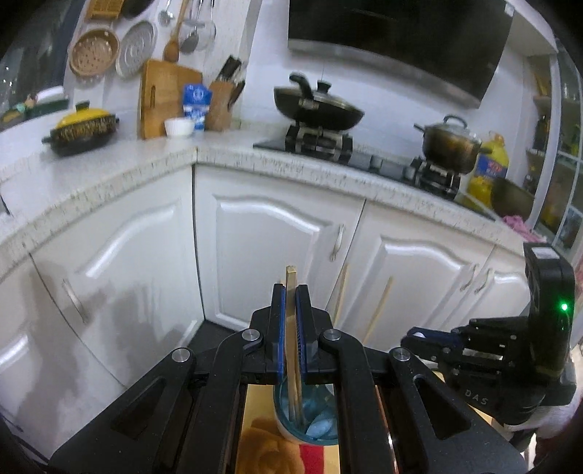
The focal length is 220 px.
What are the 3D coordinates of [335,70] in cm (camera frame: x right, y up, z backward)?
(21.4, 75.8, -78.9)

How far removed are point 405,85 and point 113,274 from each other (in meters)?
1.233

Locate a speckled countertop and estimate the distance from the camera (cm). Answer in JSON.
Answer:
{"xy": [226, 157], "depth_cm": 49.5}

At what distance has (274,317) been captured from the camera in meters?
0.093

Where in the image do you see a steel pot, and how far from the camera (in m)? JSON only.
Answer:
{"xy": [450, 146], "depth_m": 0.550}

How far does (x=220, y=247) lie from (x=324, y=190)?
36.0 centimetres

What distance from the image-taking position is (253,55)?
81.4cm

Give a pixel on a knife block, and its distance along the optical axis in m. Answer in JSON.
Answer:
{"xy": [220, 106], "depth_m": 0.745}

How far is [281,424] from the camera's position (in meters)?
0.174

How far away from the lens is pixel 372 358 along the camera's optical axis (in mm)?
70

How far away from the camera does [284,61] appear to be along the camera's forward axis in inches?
31.88

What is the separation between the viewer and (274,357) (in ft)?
0.237

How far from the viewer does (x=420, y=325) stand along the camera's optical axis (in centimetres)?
64.8

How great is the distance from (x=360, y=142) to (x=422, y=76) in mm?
469

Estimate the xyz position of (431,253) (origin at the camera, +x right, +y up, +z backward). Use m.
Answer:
(0.387, -0.041, -0.517)

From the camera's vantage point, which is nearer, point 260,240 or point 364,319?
point 260,240

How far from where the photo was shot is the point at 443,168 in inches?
23.79

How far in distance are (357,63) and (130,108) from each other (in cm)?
94.6

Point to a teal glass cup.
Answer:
(321,427)

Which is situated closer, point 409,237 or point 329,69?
point 409,237

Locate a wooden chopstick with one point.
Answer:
(290, 277)

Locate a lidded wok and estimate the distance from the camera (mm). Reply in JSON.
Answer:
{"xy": [317, 106], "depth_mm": 553}
